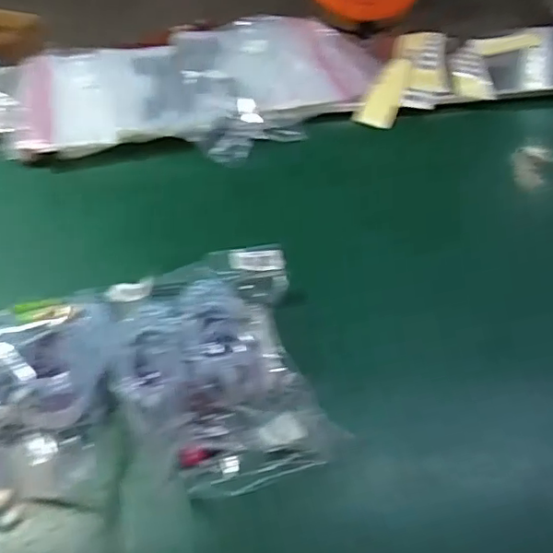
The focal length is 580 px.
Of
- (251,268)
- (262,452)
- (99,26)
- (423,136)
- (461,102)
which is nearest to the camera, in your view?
(262,452)

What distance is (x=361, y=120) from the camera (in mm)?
935

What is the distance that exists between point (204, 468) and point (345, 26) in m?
1.036

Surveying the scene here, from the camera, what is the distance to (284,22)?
3.530ft

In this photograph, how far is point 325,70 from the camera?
99.5 centimetres

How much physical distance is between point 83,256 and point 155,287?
14.12 inches

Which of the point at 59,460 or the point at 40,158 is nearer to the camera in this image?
the point at 59,460

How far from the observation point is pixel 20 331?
558 millimetres

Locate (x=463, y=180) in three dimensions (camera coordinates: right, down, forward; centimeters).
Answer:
(23.5, -12.2, 73.1)

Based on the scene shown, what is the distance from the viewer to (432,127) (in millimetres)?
873

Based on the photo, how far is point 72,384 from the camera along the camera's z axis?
565mm

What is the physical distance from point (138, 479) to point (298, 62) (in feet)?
2.479

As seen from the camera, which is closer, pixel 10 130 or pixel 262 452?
pixel 262 452

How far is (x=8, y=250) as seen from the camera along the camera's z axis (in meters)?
0.933

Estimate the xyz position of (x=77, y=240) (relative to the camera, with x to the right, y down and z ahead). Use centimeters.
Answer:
(-32.2, -5.9, 93.9)

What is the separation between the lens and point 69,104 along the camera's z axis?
918 mm

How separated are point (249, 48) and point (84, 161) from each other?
0.353 m

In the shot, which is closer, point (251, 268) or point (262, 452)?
point (262, 452)

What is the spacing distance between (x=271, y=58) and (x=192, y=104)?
194mm

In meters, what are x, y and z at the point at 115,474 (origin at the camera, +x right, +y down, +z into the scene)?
(-0.147, 0.180, 0.528)

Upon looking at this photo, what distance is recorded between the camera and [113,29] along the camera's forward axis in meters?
2.643

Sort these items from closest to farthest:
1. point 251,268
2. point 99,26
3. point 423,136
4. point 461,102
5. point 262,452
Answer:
point 262,452, point 251,268, point 423,136, point 461,102, point 99,26

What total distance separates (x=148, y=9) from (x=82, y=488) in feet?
8.329
